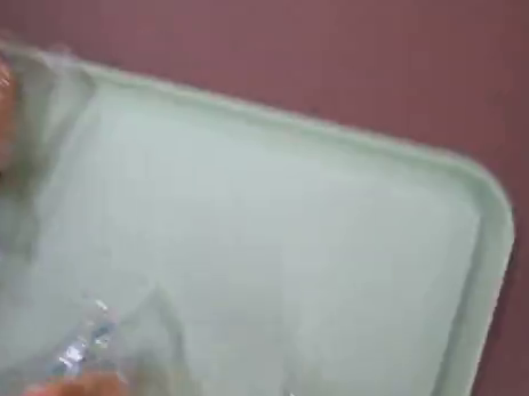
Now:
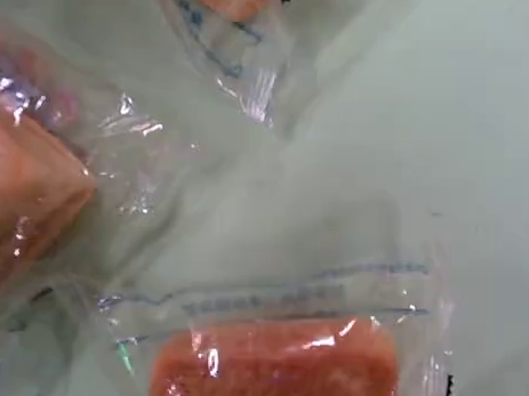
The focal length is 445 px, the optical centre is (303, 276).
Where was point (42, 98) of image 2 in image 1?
out of view
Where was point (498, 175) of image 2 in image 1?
[177, 243]
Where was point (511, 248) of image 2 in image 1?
[203, 290]
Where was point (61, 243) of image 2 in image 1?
out of view
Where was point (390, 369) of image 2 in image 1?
out of view
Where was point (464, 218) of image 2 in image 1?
[164, 280]
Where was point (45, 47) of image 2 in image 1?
out of view
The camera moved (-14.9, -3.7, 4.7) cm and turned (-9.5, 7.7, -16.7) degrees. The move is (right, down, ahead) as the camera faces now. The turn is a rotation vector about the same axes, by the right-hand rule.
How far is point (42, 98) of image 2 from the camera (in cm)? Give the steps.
Same point in image 1: out of view, so can't triangulate
Depth ≈ 15.1 cm
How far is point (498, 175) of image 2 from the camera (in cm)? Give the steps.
Same point in image 1: (177, 243)
Lens distortion: small
Corrected for the turn = (177, 243) rotated by (9.5, -7.7, 16.7) degrees = (132, 117)
Shift in x = 132 − 498 = -366 px
Pixels from centre = 132 − 303 = -171 px
Depth = (focal length × move right − pixels from centre × move ahead) ÷ shift = (445 × (-14.9) − (-171) × 4.7) ÷ (-366) = (-6630.5 − (-803.7)) ÷ (-366) = -5826.8 ÷ (-366) = 15.9 cm
